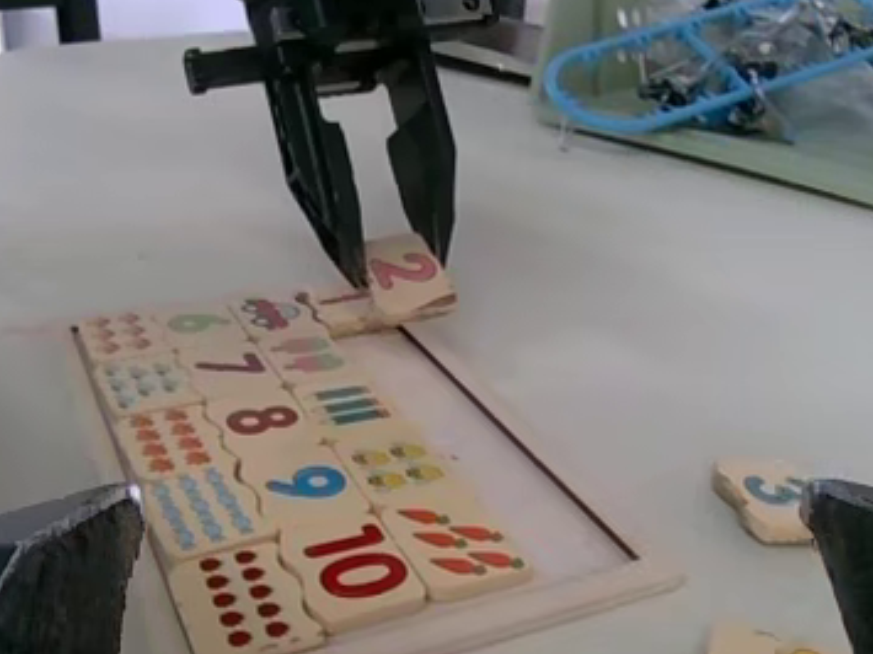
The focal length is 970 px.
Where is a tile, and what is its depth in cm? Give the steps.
Pixel: (357, 576)
Edge pixels: (300, 585), (402, 557)
Span in pixels = sqrt((402 - 300)^2 + (585 - 557)^2) = 106 px
Real span: about 2.6 cm
Depth = focal length * real span / span in pixels = 970 * 2.6 / 106 = 23.8 cm
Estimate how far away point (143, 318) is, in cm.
34.9
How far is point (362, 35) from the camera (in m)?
0.32
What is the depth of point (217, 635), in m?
0.21
